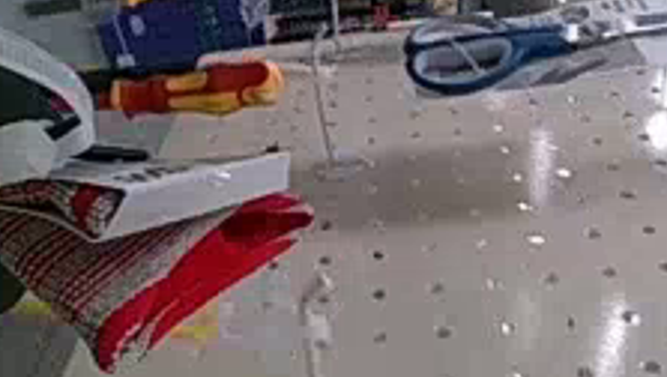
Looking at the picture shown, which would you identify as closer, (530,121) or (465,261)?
(465,261)

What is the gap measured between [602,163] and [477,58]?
11.0 centimetres

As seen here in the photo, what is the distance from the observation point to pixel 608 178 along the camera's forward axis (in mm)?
378

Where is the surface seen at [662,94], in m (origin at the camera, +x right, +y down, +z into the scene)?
(0.230, -0.066, 0.443)

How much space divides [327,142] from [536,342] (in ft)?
0.697

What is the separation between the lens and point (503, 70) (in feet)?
1.111

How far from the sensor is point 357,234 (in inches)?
14.51

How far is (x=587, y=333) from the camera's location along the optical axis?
29.1 centimetres

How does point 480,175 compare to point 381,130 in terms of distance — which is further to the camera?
point 381,130

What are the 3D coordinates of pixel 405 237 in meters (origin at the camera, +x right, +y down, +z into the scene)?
(0.040, 0.028, 0.361)

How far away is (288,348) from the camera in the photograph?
1.018 feet

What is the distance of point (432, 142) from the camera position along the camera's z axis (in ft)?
1.427

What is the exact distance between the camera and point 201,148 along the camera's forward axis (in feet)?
1.543

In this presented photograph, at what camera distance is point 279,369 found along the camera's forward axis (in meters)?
0.300

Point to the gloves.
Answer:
[121,258]

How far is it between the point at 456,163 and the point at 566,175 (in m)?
0.068

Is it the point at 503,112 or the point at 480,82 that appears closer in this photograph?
the point at 480,82

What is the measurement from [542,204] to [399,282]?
0.101 metres
